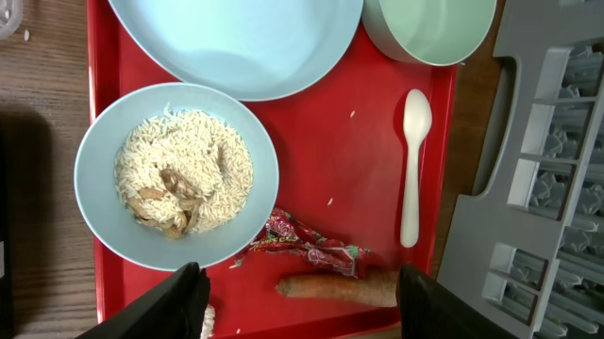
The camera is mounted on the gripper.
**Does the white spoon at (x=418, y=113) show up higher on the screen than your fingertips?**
Yes.

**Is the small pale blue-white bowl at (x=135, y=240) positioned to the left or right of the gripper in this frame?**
Left.

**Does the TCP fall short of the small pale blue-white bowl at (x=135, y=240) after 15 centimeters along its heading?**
No.

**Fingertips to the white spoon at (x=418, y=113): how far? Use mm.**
245 millimeters.

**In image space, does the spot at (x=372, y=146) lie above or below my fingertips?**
Above.

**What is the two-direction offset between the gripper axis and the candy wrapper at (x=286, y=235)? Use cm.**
1.3 centimeters left, 9.6 centimeters down.

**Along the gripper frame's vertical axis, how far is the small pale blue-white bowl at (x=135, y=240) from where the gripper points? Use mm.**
58 millimeters down.

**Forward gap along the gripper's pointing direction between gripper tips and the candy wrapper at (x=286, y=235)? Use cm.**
14.3 centimeters.

